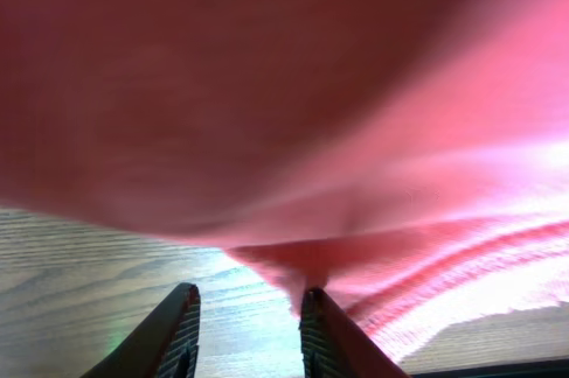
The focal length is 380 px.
Counting only the direction the gripper points, the red cloth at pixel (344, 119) is ahead of the jaw tips by 0.04 meters.
In the gripper's camera frame, the direction toward the red cloth is up.
